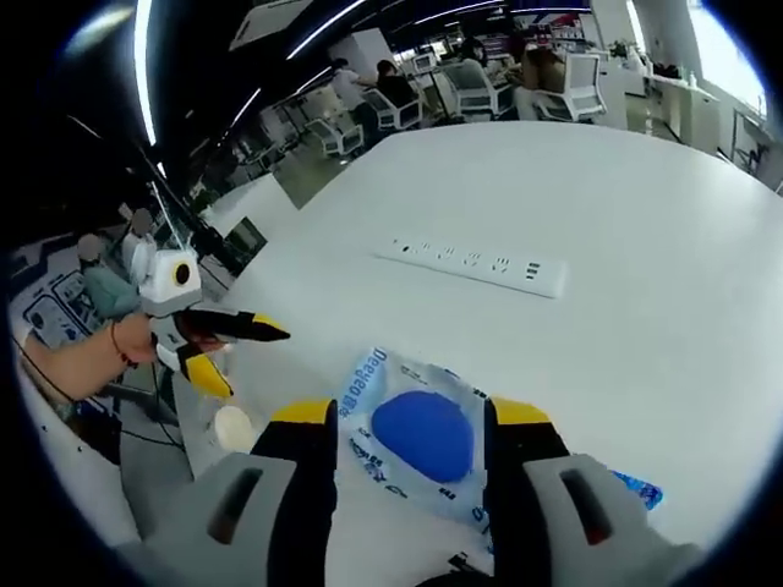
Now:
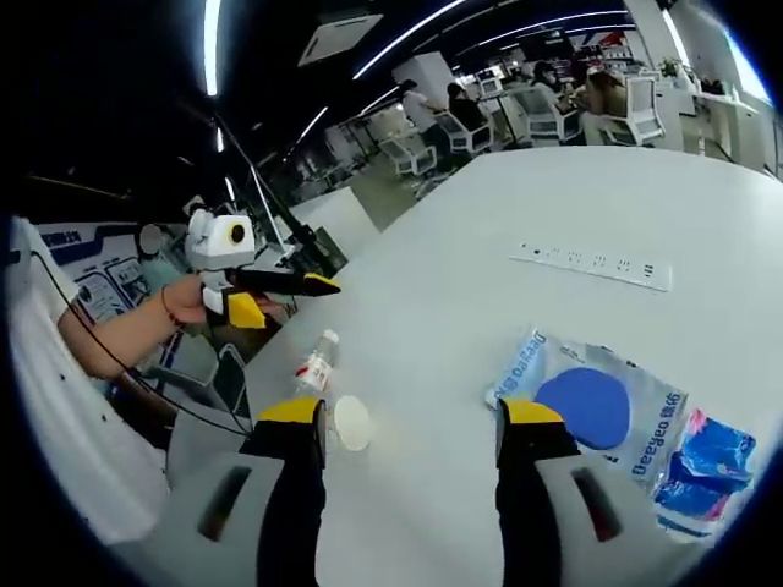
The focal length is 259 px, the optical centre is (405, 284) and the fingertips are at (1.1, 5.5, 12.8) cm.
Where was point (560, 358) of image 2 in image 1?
[401, 379]
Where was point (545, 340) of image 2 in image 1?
[385, 357]
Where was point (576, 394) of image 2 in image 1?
[412, 420]
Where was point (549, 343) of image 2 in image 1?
[390, 361]
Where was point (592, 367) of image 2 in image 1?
[435, 391]
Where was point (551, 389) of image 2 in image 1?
[386, 412]
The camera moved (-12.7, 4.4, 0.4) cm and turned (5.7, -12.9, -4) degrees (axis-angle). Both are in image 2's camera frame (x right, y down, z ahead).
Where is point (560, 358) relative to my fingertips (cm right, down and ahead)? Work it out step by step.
Same point in image 1: (401, 379)
Lens distortion: too large to triangulate
Depth by eye ≈ 24.1 cm
Right of the camera ≈ 17.2 cm
Down from the camera ≈ 8.3 cm
Offset = (right, down, depth) − fingertips = (17.2, 8.3, 24.1) − (1.1, 5.5, 12.8) = (16.1, 2.8, 11.3) cm
Between the fingers? no
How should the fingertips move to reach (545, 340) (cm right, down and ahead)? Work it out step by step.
Same point in image 1: (385, 357)
Lens distortion: too large to triangulate
Depth by eye ≈ 26.0 cm
Right of the camera ≈ 15.9 cm
Down from the camera ≈ 6.4 cm
Offset = (right, down, depth) − fingertips = (15.9, 6.4, 26.0) − (1.1, 5.5, 12.8) = (14.8, 0.9, 13.2) cm
Between the fingers? no
